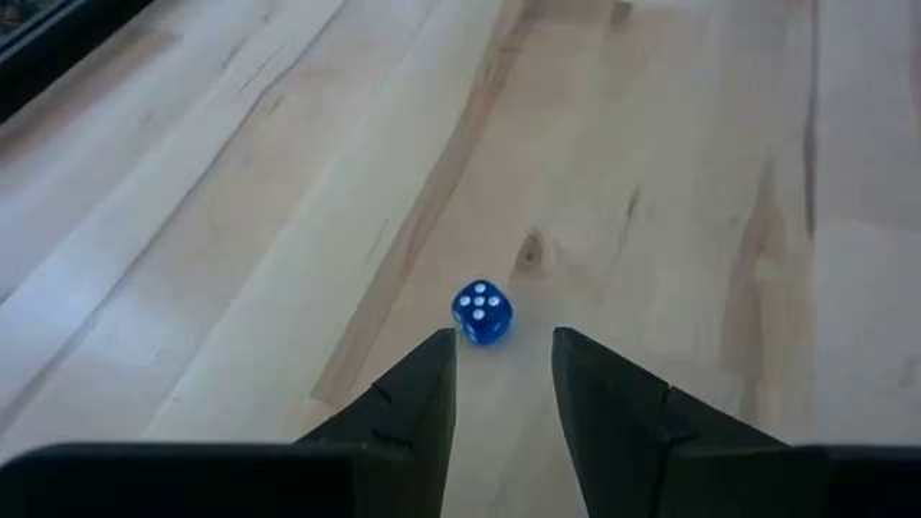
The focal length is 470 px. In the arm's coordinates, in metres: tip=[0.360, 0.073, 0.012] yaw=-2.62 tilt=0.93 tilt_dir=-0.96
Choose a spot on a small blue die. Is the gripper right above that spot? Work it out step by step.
Small blue die: at (482, 312)
Going straight down, the gripper lands at: (511, 385)
Gap right in the image: about -0.006 m
Gap up in the image: about 0.017 m
Image right, in the arm's axes = (cos(yaw), sin(yaw)) = (cos(-2.62), sin(-2.62)) = (-0.867, -0.498)
Image up, in the arm's axes = (-sin(yaw), cos(yaw)) = (0.498, -0.867)
Move = gap right * image right + gap up * image up = -0.006 * (-0.867, -0.498) + 0.017 * (0.498, -0.867) = (0.014, -0.012) m
New position = tip + move = (0.360, 0.073) + (0.014, -0.012) = (0.374, 0.061) m
Length of the move = sqrt(0.014^2 + (-0.012)^2) = 0.018 m
Lined up (within 0.02 m)? 0.018 < 0.02, so yes
